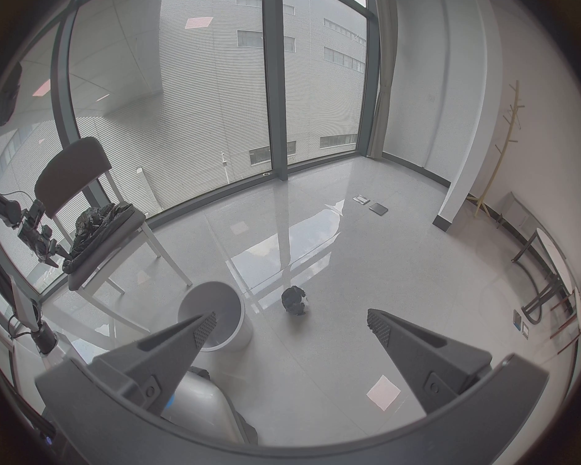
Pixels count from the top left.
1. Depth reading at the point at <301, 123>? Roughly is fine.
1.4 meters
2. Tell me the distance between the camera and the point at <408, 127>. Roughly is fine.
1.6 meters
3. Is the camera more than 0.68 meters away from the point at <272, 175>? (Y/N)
Y
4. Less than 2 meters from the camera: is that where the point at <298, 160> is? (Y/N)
Y
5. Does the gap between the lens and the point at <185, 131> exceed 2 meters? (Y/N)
N
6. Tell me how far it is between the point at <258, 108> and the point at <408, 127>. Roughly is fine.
2.0 meters
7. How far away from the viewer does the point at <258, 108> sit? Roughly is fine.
1.1 meters
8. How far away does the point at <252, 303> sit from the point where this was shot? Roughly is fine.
0.7 meters
